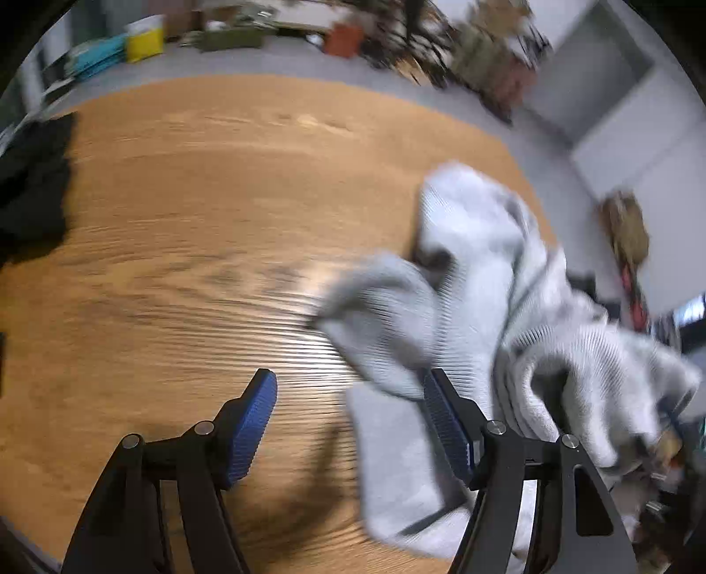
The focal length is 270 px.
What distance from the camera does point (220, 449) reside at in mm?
61

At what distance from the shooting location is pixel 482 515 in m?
0.039
